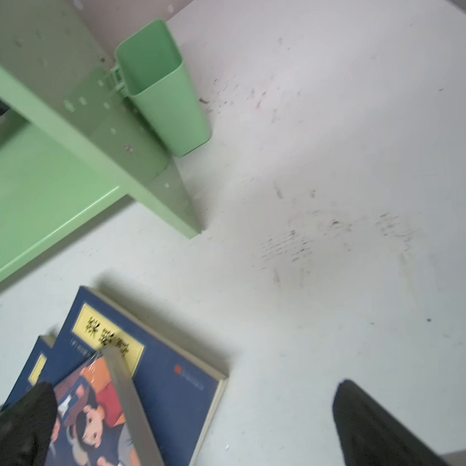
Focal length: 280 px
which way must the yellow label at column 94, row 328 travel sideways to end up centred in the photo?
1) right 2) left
1) right

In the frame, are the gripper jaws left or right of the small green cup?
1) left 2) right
2) right

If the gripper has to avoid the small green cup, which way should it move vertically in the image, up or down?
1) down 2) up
1) down

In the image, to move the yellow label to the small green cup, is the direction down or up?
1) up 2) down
1) up

